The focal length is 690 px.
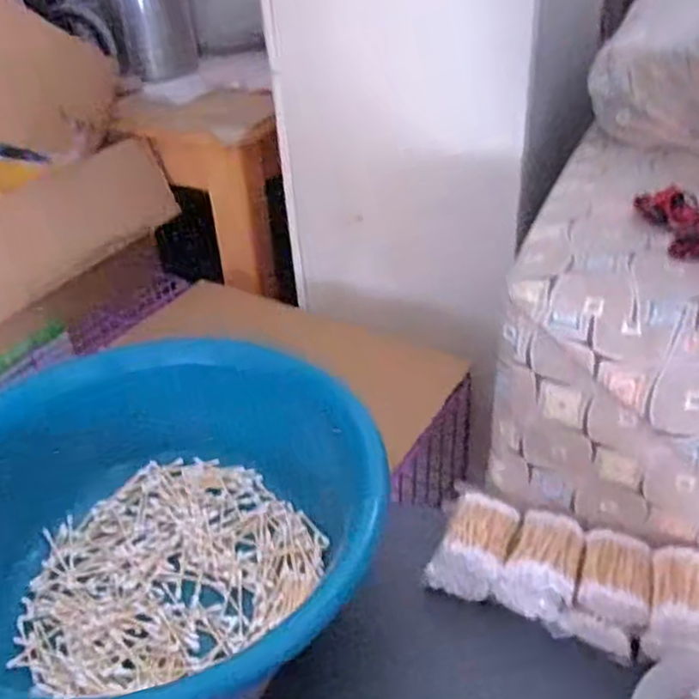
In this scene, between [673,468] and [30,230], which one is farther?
[30,230]

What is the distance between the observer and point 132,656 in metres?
0.575

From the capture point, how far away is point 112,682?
0.556 meters

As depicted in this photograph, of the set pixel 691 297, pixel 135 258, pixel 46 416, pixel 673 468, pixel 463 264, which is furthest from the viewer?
pixel 135 258

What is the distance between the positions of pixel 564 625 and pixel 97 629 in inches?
16.04

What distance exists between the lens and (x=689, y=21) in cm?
70.0

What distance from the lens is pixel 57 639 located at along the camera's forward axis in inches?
23.22

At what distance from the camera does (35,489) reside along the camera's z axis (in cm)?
67.8

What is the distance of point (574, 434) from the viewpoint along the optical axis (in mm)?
583

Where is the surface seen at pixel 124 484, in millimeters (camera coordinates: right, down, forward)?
(-243, 146, 738)

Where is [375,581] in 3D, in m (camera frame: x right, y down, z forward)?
(0.027, 0.236, 0.696)

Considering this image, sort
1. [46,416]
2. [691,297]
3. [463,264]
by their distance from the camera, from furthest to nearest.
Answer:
1. [463,264]
2. [46,416]
3. [691,297]

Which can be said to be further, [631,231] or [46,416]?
[46,416]

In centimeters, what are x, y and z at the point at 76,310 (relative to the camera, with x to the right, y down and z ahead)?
(-39.9, -5.7, 100.4)

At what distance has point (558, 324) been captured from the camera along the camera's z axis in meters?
0.524

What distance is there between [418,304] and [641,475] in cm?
42.0

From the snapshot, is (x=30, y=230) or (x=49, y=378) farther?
(x=30, y=230)

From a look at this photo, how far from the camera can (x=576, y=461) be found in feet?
1.964

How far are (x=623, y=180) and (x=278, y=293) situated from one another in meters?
0.633

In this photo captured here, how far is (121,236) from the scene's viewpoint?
106.4 centimetres

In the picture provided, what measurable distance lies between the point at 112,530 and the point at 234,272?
0.564 m

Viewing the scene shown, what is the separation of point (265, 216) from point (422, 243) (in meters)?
0.345

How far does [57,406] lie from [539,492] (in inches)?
19.30
